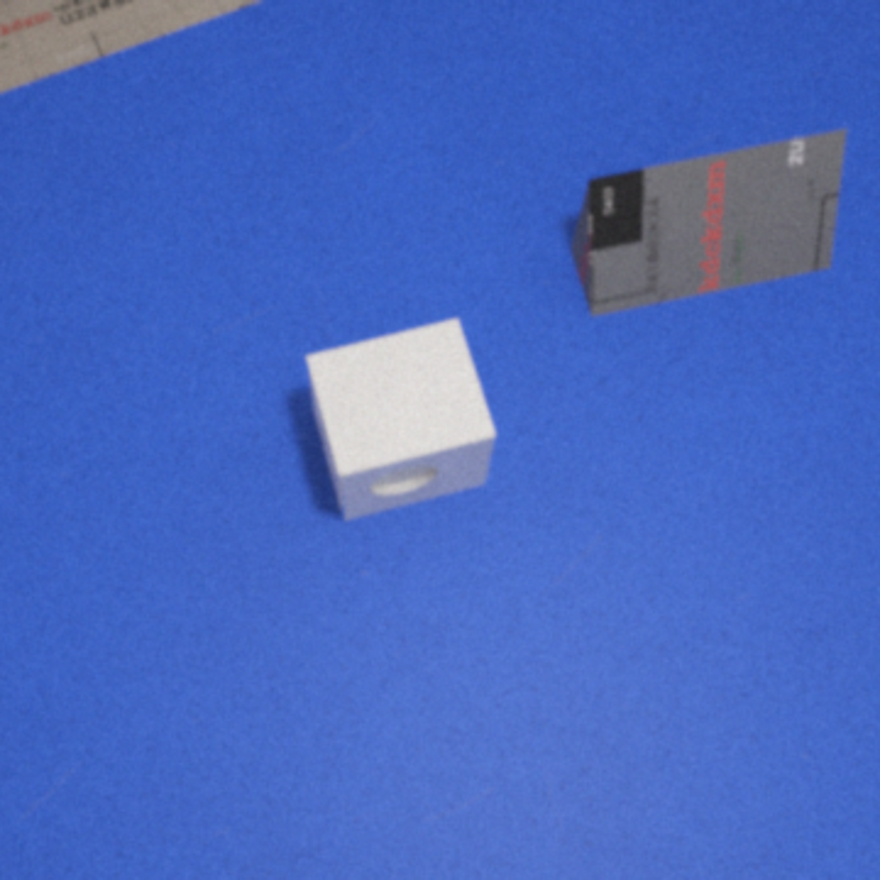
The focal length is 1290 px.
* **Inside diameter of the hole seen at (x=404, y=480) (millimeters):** 30
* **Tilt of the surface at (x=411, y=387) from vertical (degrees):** 90
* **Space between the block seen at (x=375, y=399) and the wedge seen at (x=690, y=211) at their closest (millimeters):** 75
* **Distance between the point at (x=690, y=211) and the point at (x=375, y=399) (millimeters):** 178
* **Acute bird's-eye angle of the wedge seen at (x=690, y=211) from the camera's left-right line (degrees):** 13
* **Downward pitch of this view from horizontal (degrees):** 69
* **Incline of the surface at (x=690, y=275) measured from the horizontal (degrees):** 59
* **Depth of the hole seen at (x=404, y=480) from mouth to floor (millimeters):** 5
